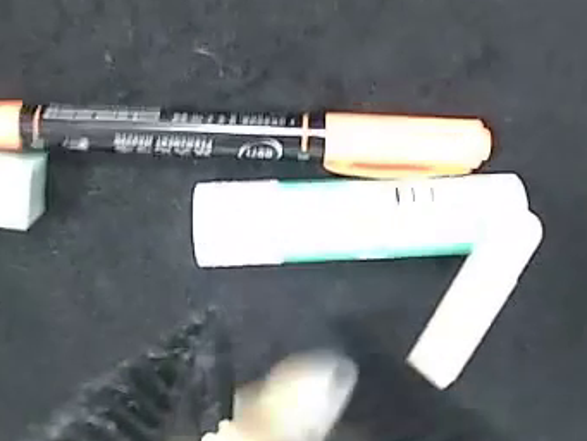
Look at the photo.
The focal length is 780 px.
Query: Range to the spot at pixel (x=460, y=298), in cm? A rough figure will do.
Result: About 21 centimetres
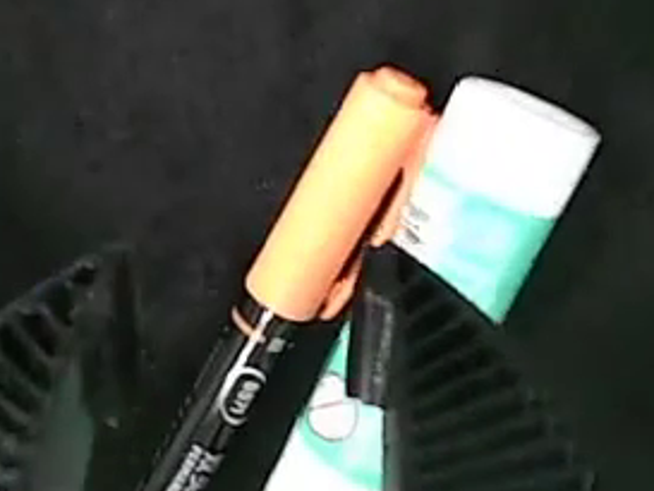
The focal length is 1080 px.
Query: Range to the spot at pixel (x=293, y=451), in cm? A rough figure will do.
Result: About 18 centimetres
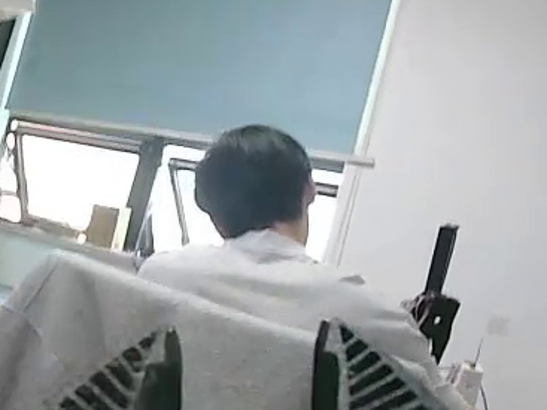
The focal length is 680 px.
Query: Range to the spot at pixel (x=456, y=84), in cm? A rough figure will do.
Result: About 192 centimetres
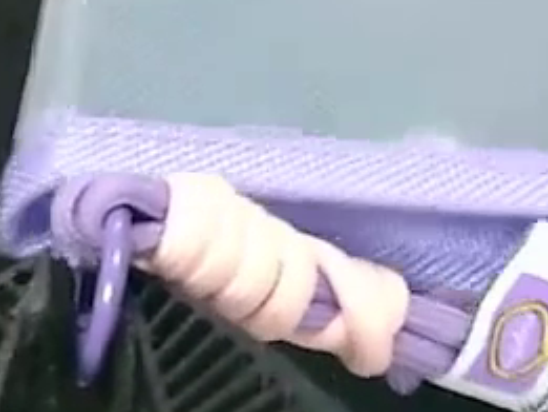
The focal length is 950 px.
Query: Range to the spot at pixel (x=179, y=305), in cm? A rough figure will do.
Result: About 12 centimetres
